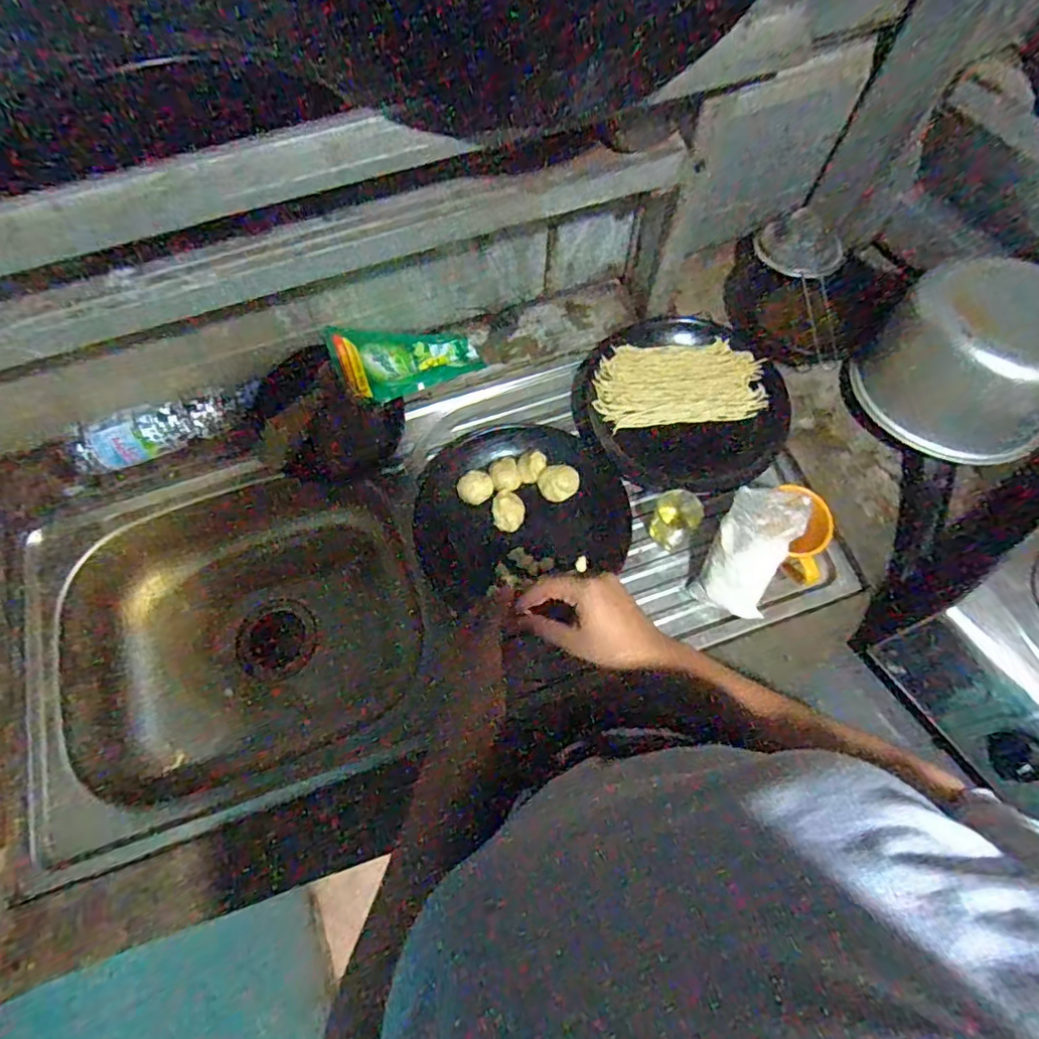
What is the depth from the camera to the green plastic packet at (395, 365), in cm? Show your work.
Opposite edges: (332, 360), (485, 367)
Physical size parallel to the image plane ≈ 19.8 cm
Size in the image = √((485 - 332)² + (367 - 360)²) = 153 px
Focal length ≈ 580 px
Depth = focal length × physical size / size in the image = 580 × 19.8 / 153 = 75.1 cm
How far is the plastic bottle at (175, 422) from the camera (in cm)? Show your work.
Opposite edges: (69, 450), (255, 395)
Physical size parallel to the image plane ≈ 24.3 cm
Size in the image = √((255 - 69)² + (450 - 395)²) = 194 px
Depth = focal length × physical size / size in the image = 580 × 24.3 / 194 = 72.6 cm
